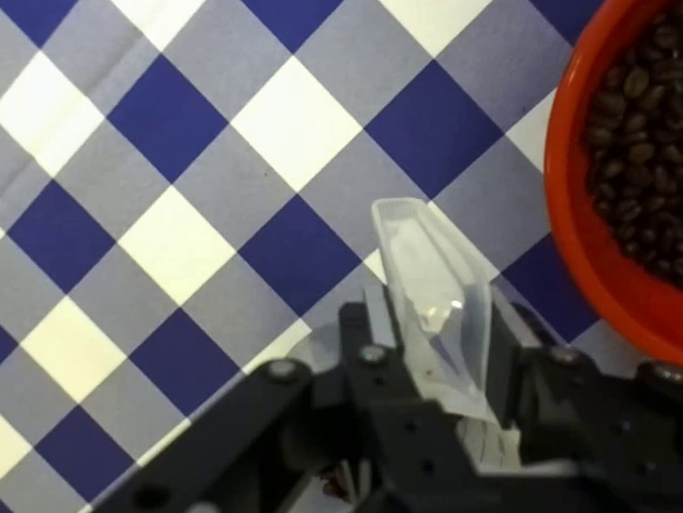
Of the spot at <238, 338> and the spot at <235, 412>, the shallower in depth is the spot at <235, 412>.
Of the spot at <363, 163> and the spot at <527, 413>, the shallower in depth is the spot at <527, 413>.
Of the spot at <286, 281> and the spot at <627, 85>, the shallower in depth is the spot at <627, 85>.
